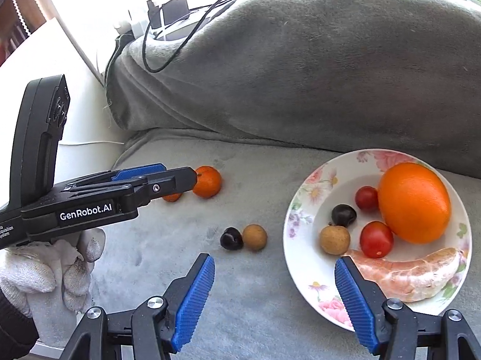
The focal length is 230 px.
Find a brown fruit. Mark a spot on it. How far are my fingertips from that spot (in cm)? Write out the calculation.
Where the fingertips would meet: pixel (275, 264), depth ≈ 12.9 cm
Brown fruit: pixel (335, 238), depth ≈ 18.7 cm
Ahead = object depth - fingertip depth = 18.7 - 12.9 = 5.8 cm
Right of the fingertips ≈ 5.2 cm
Down from the fingertips ≈ -0.5 cm
Distance = √(ahead² + right² + down²) = √(5.8² + 5.2² + (-0.5)²) = 7.8 cm
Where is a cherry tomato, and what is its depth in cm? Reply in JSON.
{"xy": [375, 235], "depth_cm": 17.6}
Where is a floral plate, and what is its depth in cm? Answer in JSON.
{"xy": [335, 182], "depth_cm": 22.6}
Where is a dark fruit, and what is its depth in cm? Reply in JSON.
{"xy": [343, 213], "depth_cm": 20.8}
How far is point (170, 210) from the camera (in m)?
0.299
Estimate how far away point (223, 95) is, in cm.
25.0
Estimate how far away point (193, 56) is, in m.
0.185
